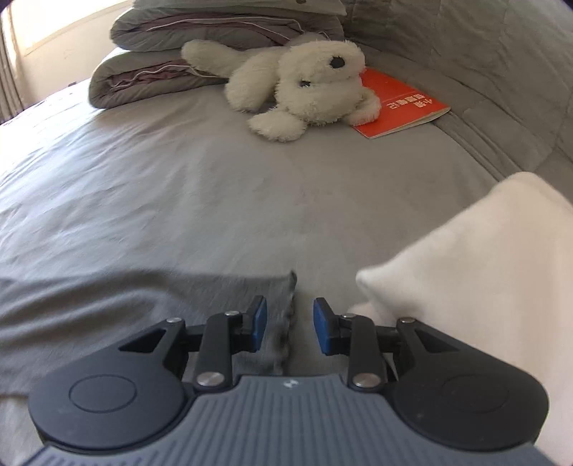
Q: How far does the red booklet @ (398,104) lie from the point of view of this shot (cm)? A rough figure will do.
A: 35 cm
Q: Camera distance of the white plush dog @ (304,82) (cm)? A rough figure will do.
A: 30 cm
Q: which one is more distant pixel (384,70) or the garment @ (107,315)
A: pixel (384,70)
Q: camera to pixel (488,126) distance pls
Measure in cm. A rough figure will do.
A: 28 cm
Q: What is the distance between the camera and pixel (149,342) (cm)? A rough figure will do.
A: 7 cm
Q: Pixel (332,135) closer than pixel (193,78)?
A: yes
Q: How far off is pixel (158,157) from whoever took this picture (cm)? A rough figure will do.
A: 30 cm
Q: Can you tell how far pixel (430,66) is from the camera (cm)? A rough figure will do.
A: 37 cm
